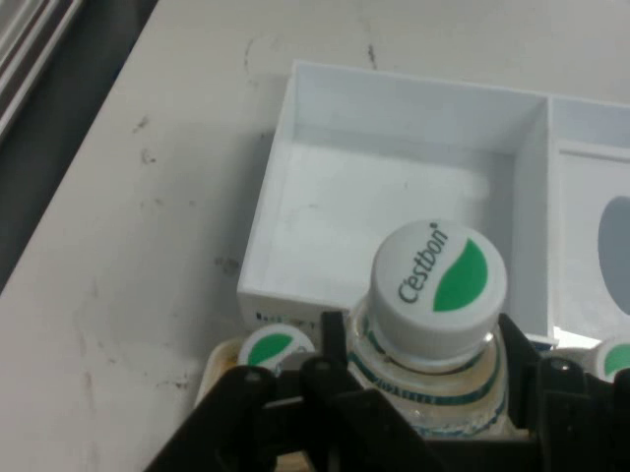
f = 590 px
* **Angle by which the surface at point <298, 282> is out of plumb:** 89 deg
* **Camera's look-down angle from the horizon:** 63 deg
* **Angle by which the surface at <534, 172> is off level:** 89 deg
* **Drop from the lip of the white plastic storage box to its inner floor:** 2.9 inches
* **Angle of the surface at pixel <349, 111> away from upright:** 1 deg
